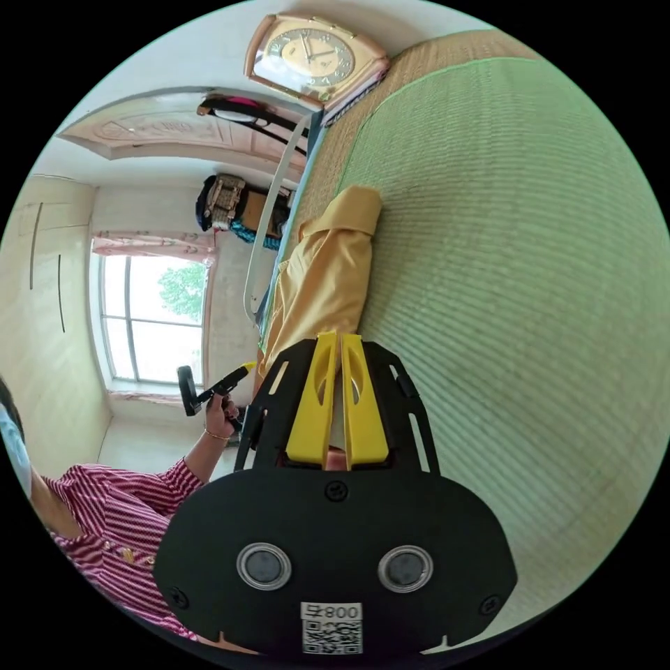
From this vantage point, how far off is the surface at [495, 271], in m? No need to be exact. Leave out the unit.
0.12
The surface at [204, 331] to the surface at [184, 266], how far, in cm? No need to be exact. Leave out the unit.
110
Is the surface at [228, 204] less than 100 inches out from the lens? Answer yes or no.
yes
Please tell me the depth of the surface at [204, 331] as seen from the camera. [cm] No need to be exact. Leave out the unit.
282
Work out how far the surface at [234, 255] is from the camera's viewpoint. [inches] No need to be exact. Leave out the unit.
99
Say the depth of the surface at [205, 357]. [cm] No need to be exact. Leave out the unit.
298
